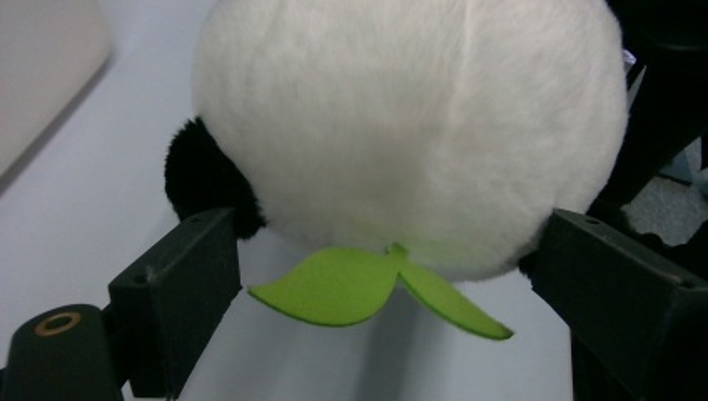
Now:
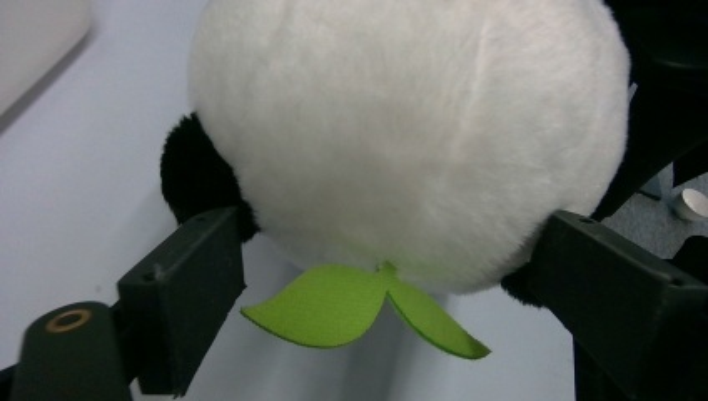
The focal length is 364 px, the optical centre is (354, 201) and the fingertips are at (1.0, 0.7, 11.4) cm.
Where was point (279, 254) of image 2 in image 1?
[287, 249]
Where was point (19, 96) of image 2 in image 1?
[49, 122]
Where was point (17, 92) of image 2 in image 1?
[48, 119]
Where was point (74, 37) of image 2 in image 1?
[95, 64]
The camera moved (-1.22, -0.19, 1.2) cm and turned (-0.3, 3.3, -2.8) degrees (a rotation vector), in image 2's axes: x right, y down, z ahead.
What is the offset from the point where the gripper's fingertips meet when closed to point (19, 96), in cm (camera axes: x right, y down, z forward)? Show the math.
In image 1: (49, 122)
Lens distortion: small
With the camera's turn undone = (49, 122) rotated by (0.3, -3.3, 2.8) degrees = (16, 100)
Parallax in y = 100 - 96 = 4 px, too small to triangulate
Estimated depth ≈ 17.8 cm
Right of the camera = (x - centre x) · depth / focal length = (19 - 354) · 17.8 / 364 = -16.4 cm
Down from the camera = (y - centre y) · depth / focal length = (96 - 201) · 17.8 / 364 = -5.1 cm
From the fingertips = (right, down, depth) - fingertips = (-16.4, -5.1, 17.8) - (1.0, 0.7, 11.4) = (-17.4, -5.8, 6.4) cm
Between the fingers? no
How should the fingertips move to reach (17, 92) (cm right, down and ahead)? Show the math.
In image 1: (48, 119)
Lens distortion: small
With the camera's turn undone = (48, 119) rotated by (0.3, -3.3, 2.8) degrees = (15, 96)
Parallax in y = 96 - 92 = 4 px, too small to triangulate
Estimated depth ≈ 17.7 cm
Right of the camera = (x - centre x) · depth / focal length = (17 - 354) · 17.7 / 364 = -16.4 cm
Down from the camera = (y - centre y) · depth / focal length = (92 - 201) · 17.7 / 364 = -5.3 cm
From the fingertips = (right, down, depth) - fingertips = (-16.4, -5.3, 17.7) - (1.0, 0.7, 11.4) = (-17.4, -6.0, 6.3) cm
Between the fingers? no
